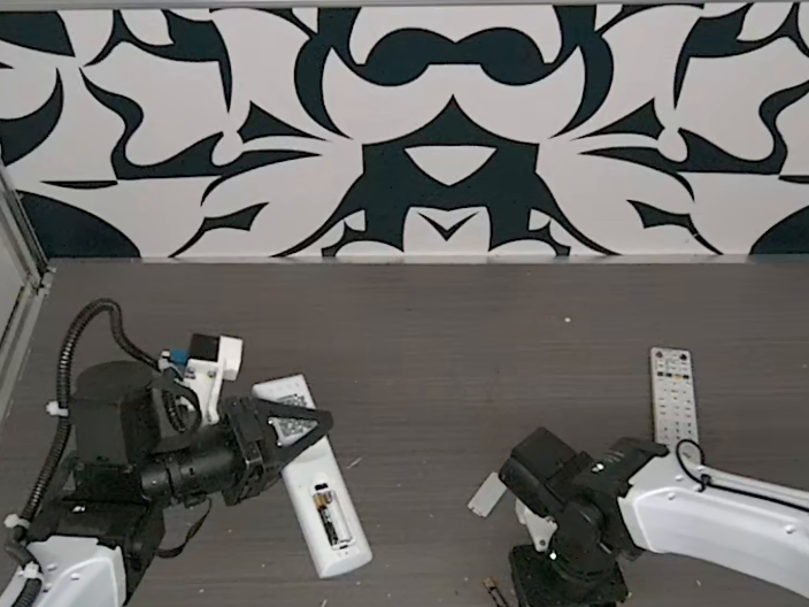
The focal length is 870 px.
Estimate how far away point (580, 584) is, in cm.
77.0
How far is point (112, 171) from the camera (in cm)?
116.3
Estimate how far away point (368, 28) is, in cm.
101.6
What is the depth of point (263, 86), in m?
1.071
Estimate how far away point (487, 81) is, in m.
1.068
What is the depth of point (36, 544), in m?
0.589
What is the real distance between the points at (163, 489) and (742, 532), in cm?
43.3
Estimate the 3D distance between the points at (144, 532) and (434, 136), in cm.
66.6
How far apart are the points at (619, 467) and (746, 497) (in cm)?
10.8
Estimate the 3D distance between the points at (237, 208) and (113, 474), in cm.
61.9
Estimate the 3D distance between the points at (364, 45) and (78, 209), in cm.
47.5
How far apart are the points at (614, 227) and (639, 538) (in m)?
0.672
